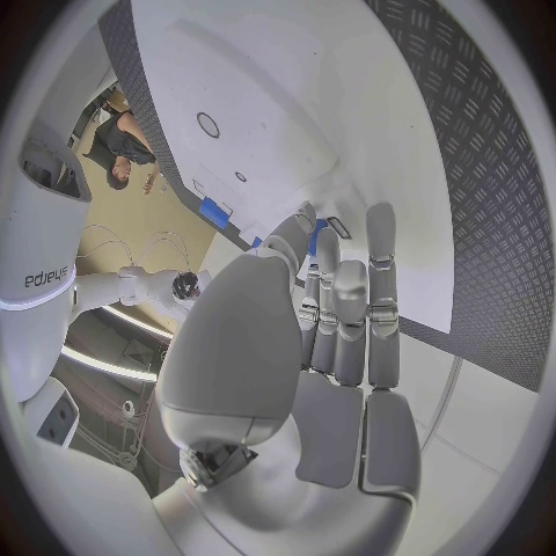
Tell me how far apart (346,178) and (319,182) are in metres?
0.022

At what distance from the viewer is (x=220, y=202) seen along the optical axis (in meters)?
0.200

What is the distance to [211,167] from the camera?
16.0 cm

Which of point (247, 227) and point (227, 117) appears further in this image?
point (247, 227)

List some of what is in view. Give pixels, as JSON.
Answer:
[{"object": "blue peg", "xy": [319, 227]}]

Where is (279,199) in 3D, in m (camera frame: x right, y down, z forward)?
(-0.001, -0.060, 0.140)

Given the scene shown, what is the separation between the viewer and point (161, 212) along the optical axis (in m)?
1.422

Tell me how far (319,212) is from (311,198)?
0.037 ft

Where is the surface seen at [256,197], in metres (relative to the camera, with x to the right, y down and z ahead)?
(-0.027, -0.072, 0.160)

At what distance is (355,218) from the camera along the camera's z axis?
101 millimetres

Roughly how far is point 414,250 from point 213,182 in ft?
0.745

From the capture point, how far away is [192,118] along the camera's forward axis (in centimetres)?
9.3

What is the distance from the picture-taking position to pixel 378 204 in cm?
8.4

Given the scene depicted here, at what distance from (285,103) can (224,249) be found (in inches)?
56.58

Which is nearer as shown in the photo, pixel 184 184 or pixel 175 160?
pixel 175 160

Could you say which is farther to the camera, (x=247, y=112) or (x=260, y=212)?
(x=260, y=212)

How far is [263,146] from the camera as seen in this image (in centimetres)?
8.9

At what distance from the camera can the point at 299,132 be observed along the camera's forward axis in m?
0.068
